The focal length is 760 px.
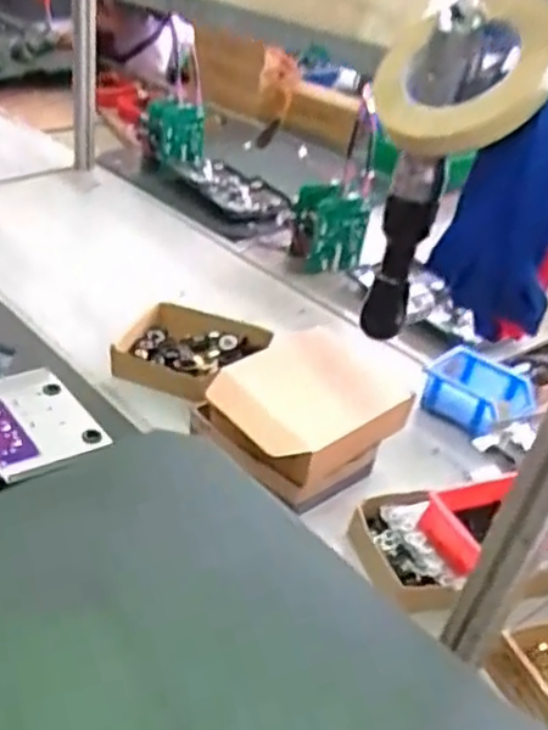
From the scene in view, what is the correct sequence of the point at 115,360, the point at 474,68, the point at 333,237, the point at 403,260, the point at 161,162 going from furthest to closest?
1. the point at 161,162
2. the point at 333,237
3. the point at 115,360
4. the point at 403,260
5. the point at 474,68

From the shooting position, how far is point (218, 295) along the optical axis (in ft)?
5.336

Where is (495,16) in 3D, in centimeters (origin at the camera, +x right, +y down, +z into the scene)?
(14.4, -23.3, 59.6)

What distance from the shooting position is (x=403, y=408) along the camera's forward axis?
1058 millimetres

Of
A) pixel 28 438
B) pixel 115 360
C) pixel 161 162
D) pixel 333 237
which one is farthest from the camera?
pixel 161 162

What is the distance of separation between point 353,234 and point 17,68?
5.440ft

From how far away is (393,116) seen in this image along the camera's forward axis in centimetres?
58.8

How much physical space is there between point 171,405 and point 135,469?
393mm

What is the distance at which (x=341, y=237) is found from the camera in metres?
1.599

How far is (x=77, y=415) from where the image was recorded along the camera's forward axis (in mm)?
996

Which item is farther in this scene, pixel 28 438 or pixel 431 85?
pixel 28 438

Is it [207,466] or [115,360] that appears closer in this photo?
[207,466]

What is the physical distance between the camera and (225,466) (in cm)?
77.6

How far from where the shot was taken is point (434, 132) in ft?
1.905

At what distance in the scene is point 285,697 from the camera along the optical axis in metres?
0.612

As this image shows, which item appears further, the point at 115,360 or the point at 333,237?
the point at 333,237

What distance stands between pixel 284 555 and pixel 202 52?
171.9 centimetres

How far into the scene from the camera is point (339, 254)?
1.605m

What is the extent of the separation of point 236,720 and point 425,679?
16.2 cm

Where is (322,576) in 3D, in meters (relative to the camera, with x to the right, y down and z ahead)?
(0.042, 0.199, 0.706)

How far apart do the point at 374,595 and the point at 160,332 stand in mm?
712

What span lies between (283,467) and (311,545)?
21.0cm

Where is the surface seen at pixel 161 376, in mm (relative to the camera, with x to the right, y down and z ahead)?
(-183, 23, 1210)
